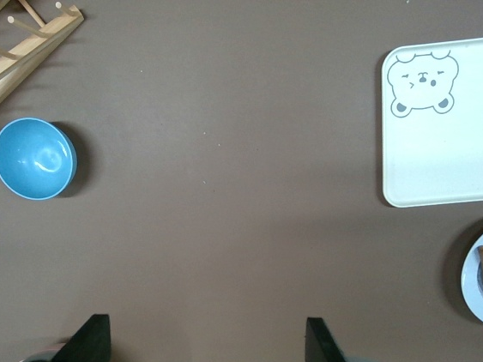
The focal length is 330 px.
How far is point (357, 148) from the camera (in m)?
0.581
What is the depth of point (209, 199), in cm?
60.6
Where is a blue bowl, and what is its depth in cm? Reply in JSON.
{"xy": [33, 153], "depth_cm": 58.6}
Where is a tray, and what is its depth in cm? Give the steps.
Position in the image: (442, 87)
Edge pixels: (441, 43), (441, 203)
Apparent span = 203 − 43 = 160 px
True span ≈ 27.0 cm
Distance = focal length × true span ÷ apparent span = 330 × 27.0 ÷ 160 = 55.7 cm
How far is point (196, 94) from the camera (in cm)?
57.4
